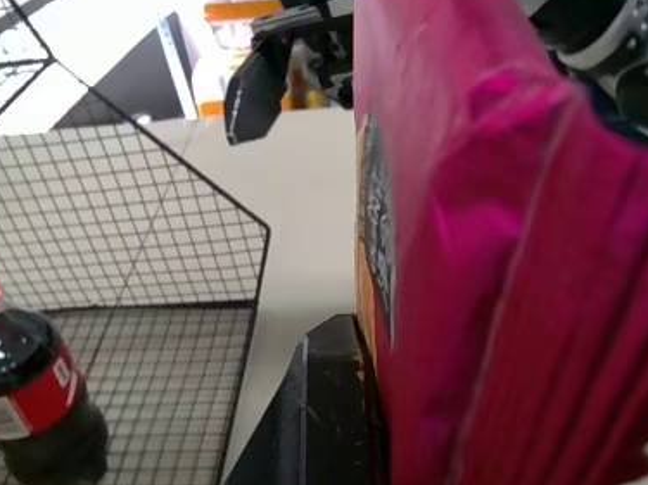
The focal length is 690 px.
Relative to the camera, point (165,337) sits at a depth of 479 millimetres.
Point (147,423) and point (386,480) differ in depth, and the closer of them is point (386,480).
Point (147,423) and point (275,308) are 123 millimetres apart.
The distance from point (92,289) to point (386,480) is 502 millimetres.
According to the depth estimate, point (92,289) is 529 millimetres from the camera.
